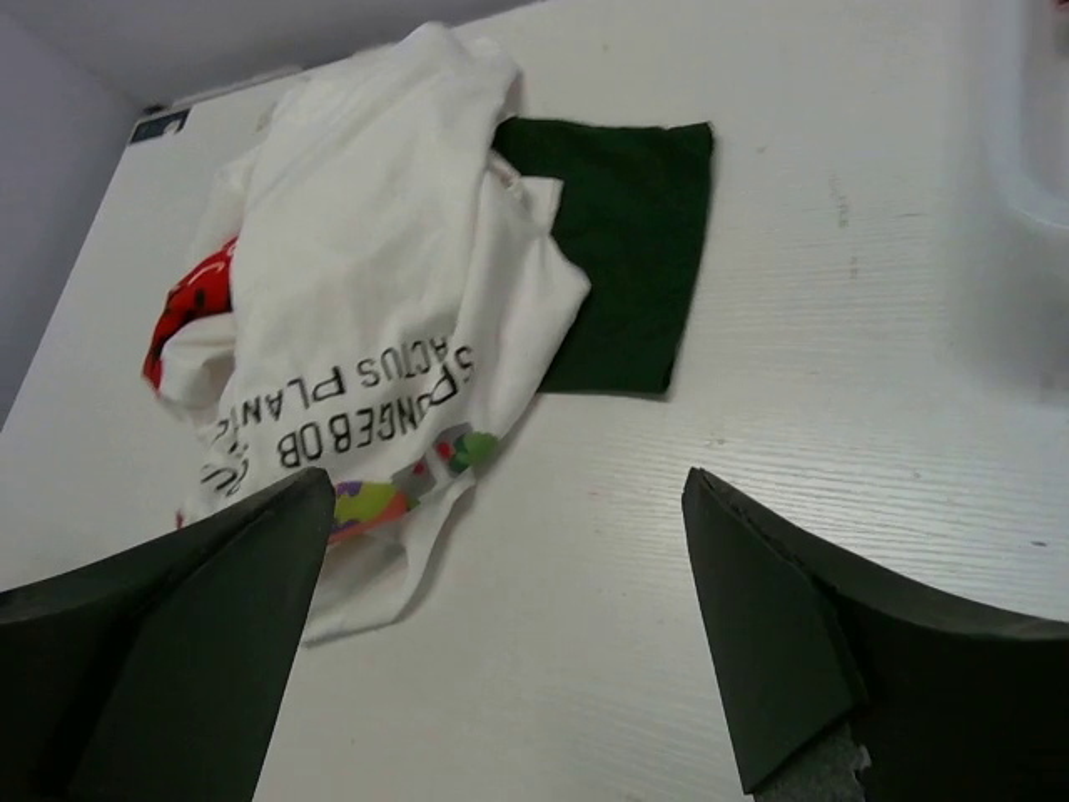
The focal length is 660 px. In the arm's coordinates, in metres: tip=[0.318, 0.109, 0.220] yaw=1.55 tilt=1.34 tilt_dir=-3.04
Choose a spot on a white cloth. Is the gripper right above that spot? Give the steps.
White cloth: pixel (406, 293)
Where the gripper would land: (714, 600)
Offset right in the picture ≈ -0.149 m
Offset up in the picture ≈ 0.179 m
Picture right, in the arm's axes = (cos(yaw), sin(yaw)) = (cos(1.55), sin(1.55)) = (0.021, 1.000)
Picture up, in the arm's axes = (-sin(yaw), cos(yaw)) = (-1.000, 0.021)
Move = offset right × picture right + offset up × picture up = -0.149 × (0.021, 1.000) + 0.179 × (-1.000, 0.021) = (-0.182, -0.145) m
Goal = tip + move = (0.318, 0.109) + (-0.182, -0.145) = (0.136, -0.036) m
Distance to move = √((-0.182)² + (-0.145)²) = 0.233 m
Lined up (within 0.02 m)? 0.233 ≥ 0.02, so no
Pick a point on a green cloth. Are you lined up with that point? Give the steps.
Green cloth: pixel (632, 213)
Where the gripper would land: (714, 600)
Offset right in the picture ≈ -0.023 m
Offset up in the picture ≈ 0.238 m
Picture right, in the arm's axes = (cos(yaw), sin(yaw)) = (cos(1.55), sin(1.55)) = (0.021, 1.000)
Picture up, in the arm's axes = (-sin(yaw), cos(yaw)) = (-1.000, 0.021)
Move = offset right × picture right + offset up × picture up = -0.023 × (0.021, 1.000) + 0.238 × (-1.000, 0.021) = (-0.238, -0.018) m
Goal = tip + move = (0.318, 0.109) + (-0.238, -0.018) = (0.080, 0.091) m
Distance to move = √((-0.238)² + (-0.018)²) = 0.239 m
Lined up (within 0.02 m)? 0.239 ≥ 0.02, so no
